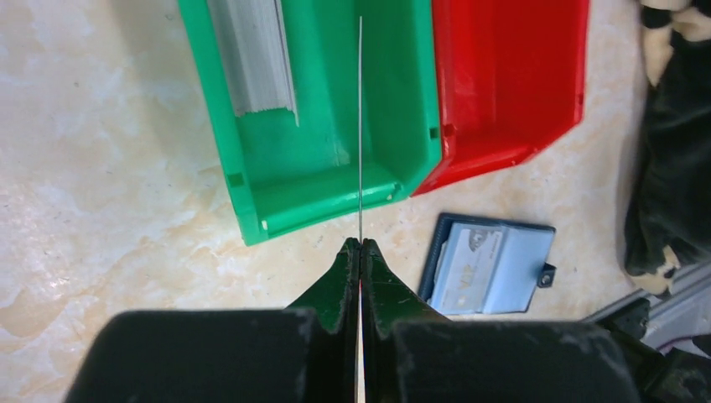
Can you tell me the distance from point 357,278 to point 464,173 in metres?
0.20

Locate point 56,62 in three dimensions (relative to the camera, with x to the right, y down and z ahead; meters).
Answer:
(-0.165, -0.075, 0.193)

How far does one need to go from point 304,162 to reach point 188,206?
84 mm

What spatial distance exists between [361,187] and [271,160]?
0.07 m

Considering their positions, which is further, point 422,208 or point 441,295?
point 441,295

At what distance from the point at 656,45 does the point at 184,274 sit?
0.49 metres

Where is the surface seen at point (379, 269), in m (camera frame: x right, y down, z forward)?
(0.005, 0.020, 0.110)

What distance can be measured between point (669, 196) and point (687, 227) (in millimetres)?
42

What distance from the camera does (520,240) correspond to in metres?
0.37

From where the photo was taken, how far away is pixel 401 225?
31.5 cm

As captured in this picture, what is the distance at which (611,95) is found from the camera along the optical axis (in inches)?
14.85

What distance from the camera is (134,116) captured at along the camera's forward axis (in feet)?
0.70

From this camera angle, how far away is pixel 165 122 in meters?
0.22

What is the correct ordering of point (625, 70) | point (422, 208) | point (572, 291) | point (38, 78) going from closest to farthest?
point (38, 78), point (422, 208), point (625, 70), point (572, 291)

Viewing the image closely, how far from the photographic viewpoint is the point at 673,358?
0.41 m

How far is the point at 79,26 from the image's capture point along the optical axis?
0.19 m

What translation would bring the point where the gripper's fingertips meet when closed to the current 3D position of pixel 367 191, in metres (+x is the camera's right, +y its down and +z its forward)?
(0.004, -0.026, 0.092)

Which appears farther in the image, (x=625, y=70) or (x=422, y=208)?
(x=625, y=70)

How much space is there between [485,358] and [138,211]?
250 millimetres

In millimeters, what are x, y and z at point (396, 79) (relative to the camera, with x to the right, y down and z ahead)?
(21, -74, 220)

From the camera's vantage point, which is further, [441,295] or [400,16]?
[441,295]

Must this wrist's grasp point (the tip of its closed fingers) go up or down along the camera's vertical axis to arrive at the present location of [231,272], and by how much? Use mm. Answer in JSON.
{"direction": "down", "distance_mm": 33}

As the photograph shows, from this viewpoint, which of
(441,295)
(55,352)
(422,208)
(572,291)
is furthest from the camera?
(572,291)

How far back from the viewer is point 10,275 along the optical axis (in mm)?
211

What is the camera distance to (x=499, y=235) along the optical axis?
1.157 ft

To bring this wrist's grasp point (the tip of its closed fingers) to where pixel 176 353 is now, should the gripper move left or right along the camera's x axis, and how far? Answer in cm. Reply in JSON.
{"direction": "left", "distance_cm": 1.6}

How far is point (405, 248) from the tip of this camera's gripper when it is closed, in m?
0.18
